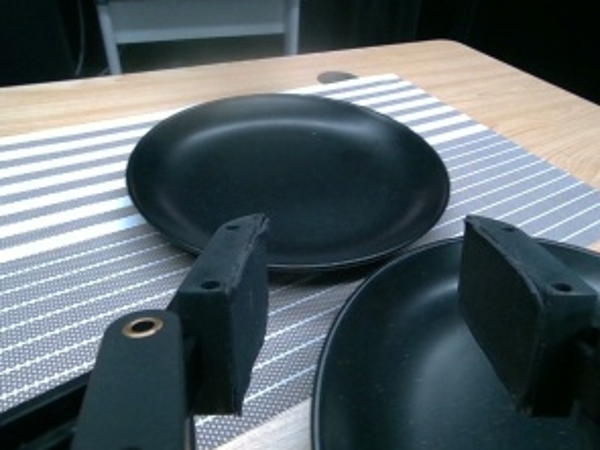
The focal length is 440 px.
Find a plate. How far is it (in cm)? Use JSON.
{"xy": [304, 159], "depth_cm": 33.6}
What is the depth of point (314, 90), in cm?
46.3
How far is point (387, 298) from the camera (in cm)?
20.6
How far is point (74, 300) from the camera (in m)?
0.226
